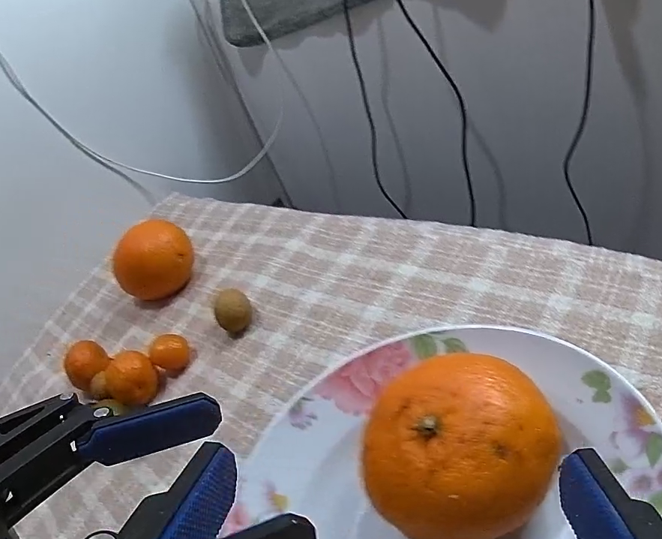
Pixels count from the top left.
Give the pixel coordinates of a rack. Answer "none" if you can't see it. none
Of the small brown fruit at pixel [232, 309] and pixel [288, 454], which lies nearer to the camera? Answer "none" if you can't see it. Pixel [288, 454]
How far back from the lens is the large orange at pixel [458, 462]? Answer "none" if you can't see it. 0.127 m
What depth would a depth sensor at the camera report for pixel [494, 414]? 0.133 m
